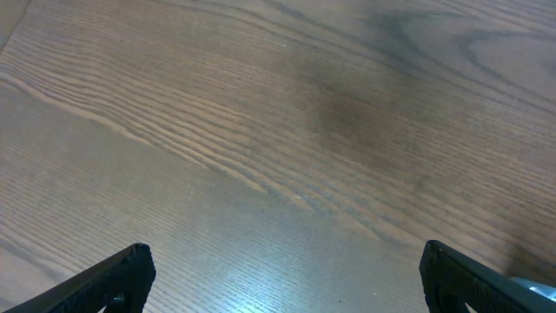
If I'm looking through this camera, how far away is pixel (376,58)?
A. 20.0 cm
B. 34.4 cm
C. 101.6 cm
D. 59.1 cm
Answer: B
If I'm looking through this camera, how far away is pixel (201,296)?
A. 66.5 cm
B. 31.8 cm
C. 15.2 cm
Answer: B
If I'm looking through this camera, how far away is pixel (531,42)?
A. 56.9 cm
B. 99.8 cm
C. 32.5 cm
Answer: C
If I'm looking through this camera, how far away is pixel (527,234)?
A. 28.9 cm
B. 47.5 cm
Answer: A
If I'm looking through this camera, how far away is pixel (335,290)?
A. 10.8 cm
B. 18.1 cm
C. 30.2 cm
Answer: C
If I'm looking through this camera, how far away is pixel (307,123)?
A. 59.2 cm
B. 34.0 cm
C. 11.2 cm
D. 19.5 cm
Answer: B
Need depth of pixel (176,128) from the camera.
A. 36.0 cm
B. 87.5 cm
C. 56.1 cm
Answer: A
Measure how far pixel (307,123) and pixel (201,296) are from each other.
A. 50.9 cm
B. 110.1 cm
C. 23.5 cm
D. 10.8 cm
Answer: C
